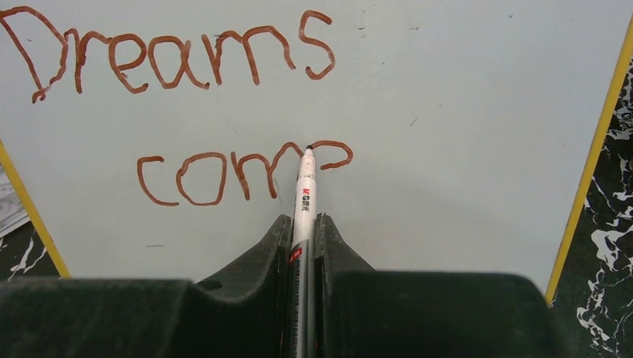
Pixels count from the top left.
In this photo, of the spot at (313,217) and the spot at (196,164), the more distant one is the spot at (196,164).
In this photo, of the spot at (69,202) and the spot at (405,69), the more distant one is the spot at (69,202).
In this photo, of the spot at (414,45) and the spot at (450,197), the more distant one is the spot at (450,197).
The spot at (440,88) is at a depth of 18.2 centimetres.
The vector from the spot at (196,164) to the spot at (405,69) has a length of 13.1 centimetres.
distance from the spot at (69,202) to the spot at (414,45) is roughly 23.0 centimetres
